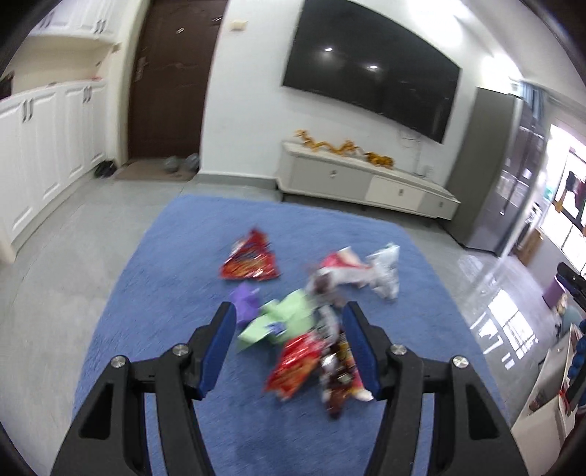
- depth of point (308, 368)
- 19 cm
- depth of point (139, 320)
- 21 cm
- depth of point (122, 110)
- 141 cm
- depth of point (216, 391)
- 18 cm
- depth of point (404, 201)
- 171 cm
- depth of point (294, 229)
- 44 cm
